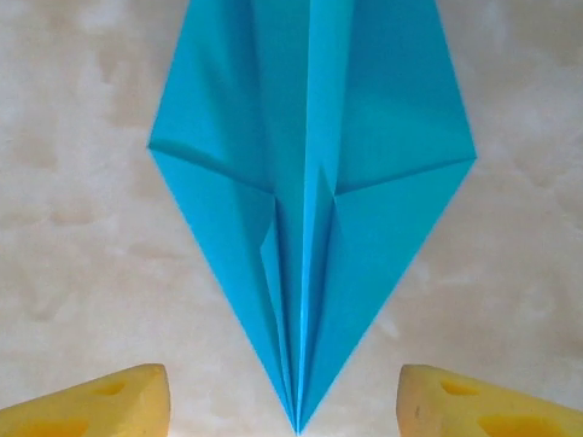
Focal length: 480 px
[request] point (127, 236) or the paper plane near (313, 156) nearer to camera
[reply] the paper plane near (313, 156)
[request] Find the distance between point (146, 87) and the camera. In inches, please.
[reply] 7.7 inches
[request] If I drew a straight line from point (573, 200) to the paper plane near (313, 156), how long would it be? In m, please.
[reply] 0.111 metres
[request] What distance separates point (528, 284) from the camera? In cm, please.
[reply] 20.0 centimetres
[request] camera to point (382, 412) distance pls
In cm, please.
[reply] 20.7 centimetres
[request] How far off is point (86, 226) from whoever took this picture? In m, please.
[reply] 0.202 metres
